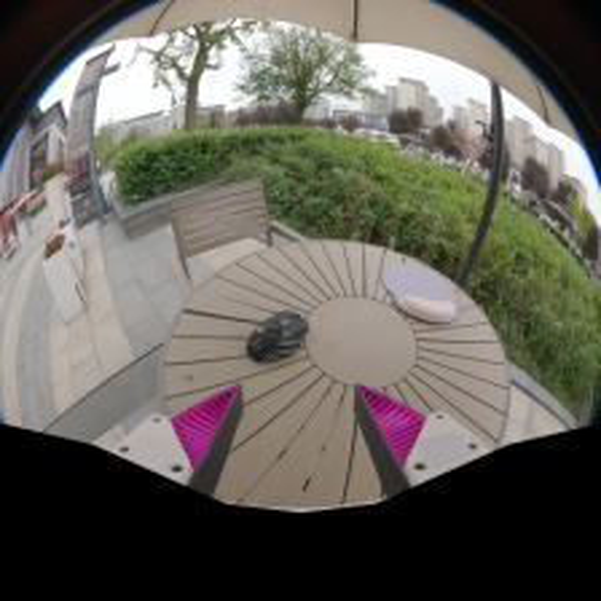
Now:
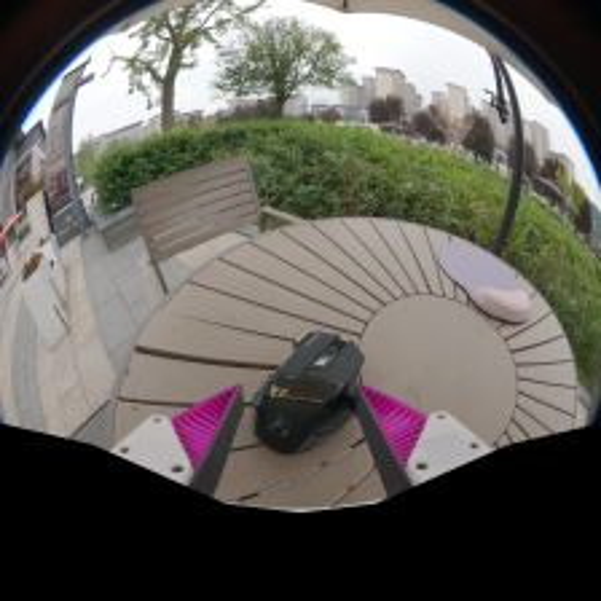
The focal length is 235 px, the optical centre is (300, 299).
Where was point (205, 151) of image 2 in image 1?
[225, 153]
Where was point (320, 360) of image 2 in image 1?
[280, 318]
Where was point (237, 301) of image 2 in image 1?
[245, 290]
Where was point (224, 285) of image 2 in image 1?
[238, 280]
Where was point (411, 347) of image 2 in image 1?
[337, 323]
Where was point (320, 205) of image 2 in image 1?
[325, 216]
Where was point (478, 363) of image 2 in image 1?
[383, 339]
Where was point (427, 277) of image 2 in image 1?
[367, 285]
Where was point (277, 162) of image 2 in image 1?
[291, 173]
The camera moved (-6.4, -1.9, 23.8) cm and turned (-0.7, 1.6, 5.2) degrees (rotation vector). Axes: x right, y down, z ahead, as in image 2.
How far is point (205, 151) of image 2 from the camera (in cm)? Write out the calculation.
Same point in image 1: (225, 153)
Lens distortion: too large to triangulate
Depth ≈ 263.4 cm
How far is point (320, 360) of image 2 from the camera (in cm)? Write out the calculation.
Same point in image 1: (280, 318)
Lens distortion: small
With the camera's turn undone = (280, 318) rotated by (0.7, -1.6, -5.2) degrees = (275, 317)
Disparity in x = 275 − 320 = -45 px
Pixels from centre = 275 − 300 = -25 px
Depth = (focal length × move right − pixels from centre × move ahead) ÷ disparity = (235 × (-6.4) − (-25) × 23.8) ÷ (-45) = (-1504 − (-595)) ÷ (-45) = -909 ÷ (-45) = 20.2 cm
